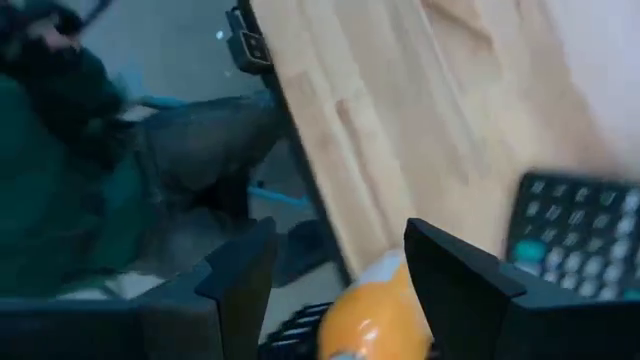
**Question:** From the wrist cam's point of view, where is the dark keypad calculator seen at (572, 237) relative to the gripper's aim, horizontally and vertically? Reply in plain English.
**Answer:** Shift 22.0 cm to the right and 9.6 cm down.

**Question:** After a 35 cm push forward along its pointing axis, is the end effector still shy of the dark keypad calculator seen at (572, 237)?
**Answer:** No.

